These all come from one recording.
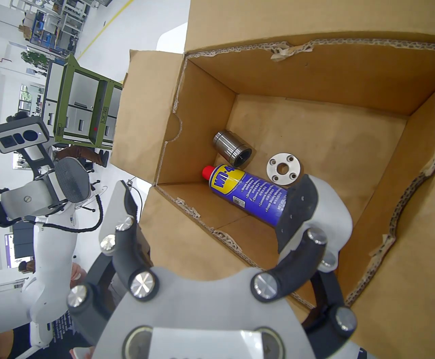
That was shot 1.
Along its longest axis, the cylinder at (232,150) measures 0.092 m.
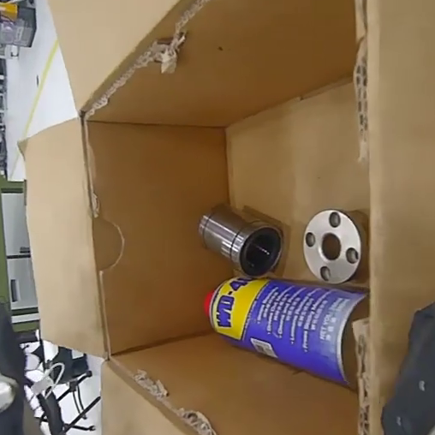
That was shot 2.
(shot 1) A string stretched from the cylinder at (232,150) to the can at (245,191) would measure 0.084 m.
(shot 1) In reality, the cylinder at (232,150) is 0.050 m wide.
